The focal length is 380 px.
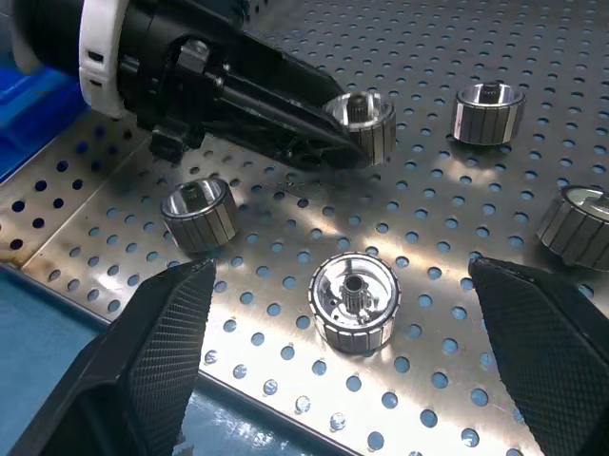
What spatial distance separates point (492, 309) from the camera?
0.303 ft

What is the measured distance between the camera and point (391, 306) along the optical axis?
150mm

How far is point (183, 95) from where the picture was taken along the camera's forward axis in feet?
0.505

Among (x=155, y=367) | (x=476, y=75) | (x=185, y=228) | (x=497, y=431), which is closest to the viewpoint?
(x=155, y=367)

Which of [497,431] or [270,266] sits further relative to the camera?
[270,266]

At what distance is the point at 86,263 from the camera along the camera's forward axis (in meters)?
0.209

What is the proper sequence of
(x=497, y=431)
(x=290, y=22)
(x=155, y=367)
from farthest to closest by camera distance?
(x=290, y=22)
(x=497, y=431)
(x=155, y=367)

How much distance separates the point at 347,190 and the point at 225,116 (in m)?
0.087

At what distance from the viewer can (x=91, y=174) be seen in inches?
9.33

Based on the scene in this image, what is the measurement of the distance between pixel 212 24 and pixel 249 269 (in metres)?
0.114

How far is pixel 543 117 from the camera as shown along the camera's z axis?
0.234 meters

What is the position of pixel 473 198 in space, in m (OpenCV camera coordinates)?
(0.095, -0.016, 0.204)

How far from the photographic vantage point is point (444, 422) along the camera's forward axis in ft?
0.466

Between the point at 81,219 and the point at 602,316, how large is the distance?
250mm

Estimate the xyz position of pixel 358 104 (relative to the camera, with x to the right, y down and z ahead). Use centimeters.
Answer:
(3.1, -6.4, 19.5)

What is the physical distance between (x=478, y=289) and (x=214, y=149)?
19.6 cm

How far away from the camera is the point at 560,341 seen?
0.067 meters

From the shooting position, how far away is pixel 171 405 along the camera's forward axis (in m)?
0.073

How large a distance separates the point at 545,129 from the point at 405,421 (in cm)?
19.3

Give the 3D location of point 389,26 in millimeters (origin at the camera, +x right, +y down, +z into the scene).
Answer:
(78, -172, 318)

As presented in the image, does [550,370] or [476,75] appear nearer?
[550,370]

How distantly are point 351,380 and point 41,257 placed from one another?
0.186m

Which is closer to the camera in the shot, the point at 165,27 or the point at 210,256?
the point at 165,27
